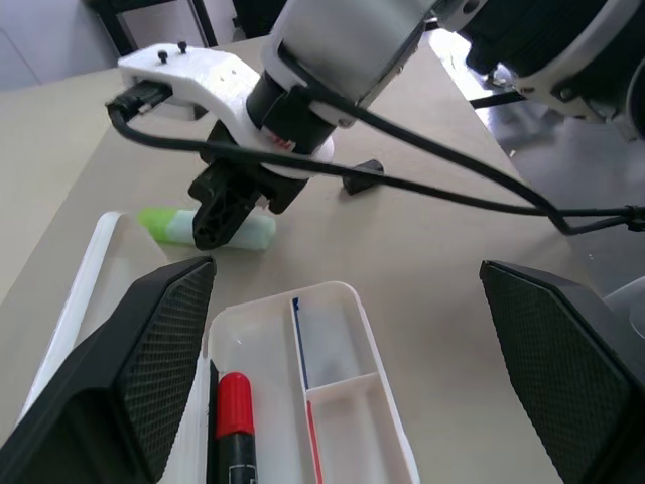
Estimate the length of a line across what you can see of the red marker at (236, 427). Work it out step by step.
Actual size: about 1.7 cm
Edges: (216, 428), (253, 427)
Size in pixels = sqrt((253 - 216)^2 + (428 - 427)^2) = 37 px
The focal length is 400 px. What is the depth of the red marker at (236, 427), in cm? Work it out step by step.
Distance = focal length * actual size / size in pixels = 400 * 1.7 / 37 = 18.4 cm
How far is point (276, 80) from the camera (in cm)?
17.7
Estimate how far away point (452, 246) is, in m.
0.261
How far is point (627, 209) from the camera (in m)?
0.238
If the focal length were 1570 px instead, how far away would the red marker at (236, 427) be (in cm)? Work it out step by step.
Distance = focal length * actual size / size in pixels = 1570 * 1.7 / 37 = 72.1 cm
